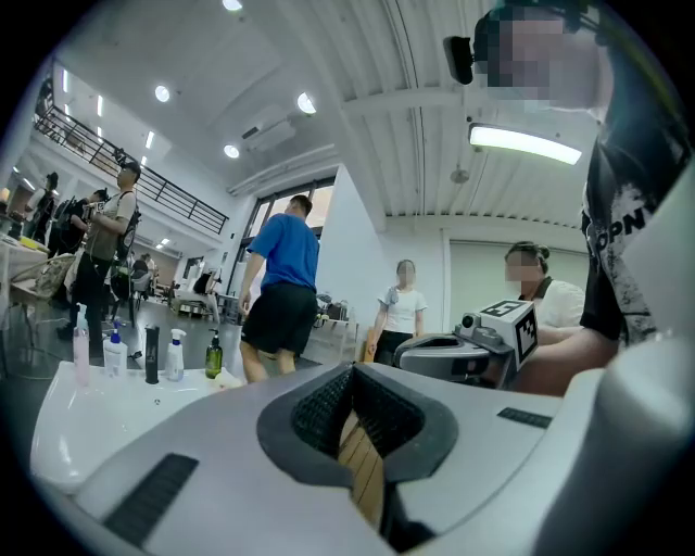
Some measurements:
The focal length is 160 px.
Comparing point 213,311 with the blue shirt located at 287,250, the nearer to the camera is the blue shirt located at 287,250.
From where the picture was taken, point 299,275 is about 0.9 m away.
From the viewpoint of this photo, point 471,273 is 2.2 m away.
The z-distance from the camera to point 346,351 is 2.2 m.
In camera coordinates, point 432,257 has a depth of 2.4 m.
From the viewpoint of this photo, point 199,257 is 5.4 m away.
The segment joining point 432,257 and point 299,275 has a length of 2.2 m.
